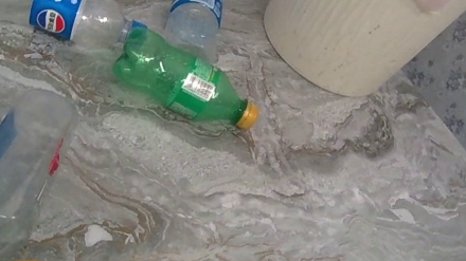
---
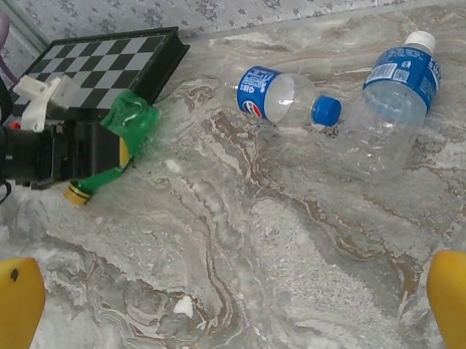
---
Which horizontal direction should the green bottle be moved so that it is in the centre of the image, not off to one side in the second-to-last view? right
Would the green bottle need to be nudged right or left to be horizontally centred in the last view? right
